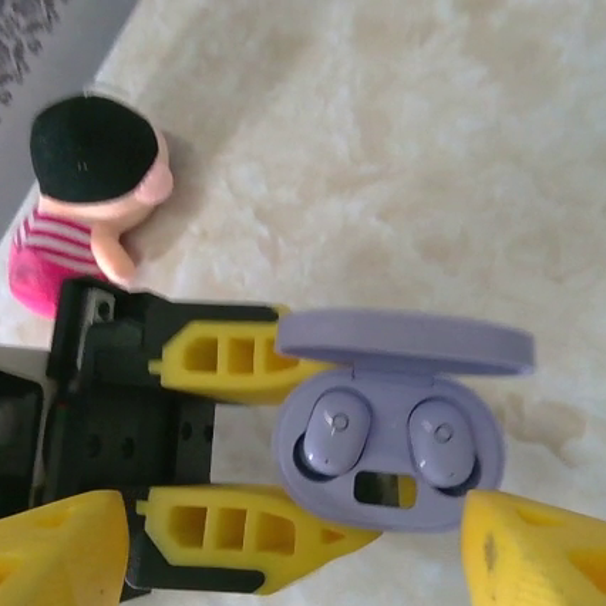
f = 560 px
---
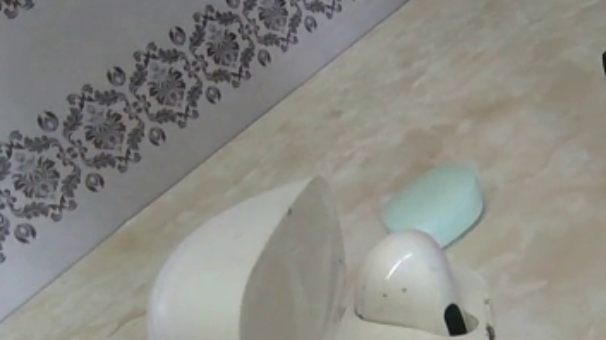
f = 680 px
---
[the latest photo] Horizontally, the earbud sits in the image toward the right.
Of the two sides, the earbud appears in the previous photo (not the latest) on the right.
